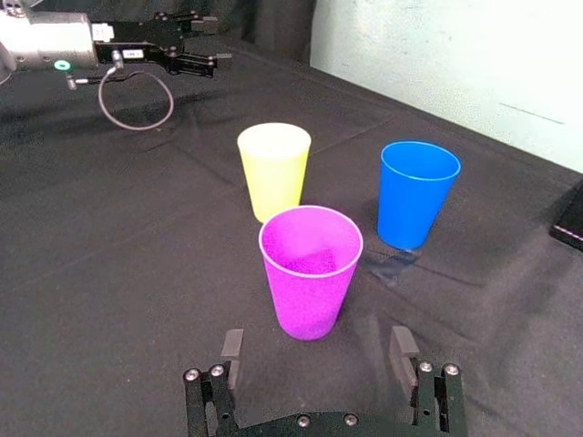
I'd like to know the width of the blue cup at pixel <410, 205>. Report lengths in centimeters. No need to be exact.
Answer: 5 cm.
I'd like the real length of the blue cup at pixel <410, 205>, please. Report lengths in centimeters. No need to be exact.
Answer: 9 cm.
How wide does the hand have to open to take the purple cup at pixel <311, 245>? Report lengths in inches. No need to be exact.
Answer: 2 in.
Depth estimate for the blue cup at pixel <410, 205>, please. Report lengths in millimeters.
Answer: 291 mm.
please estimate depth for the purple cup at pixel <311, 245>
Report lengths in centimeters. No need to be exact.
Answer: 26 cm.
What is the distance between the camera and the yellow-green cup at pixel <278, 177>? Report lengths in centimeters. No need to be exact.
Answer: 31 cm.
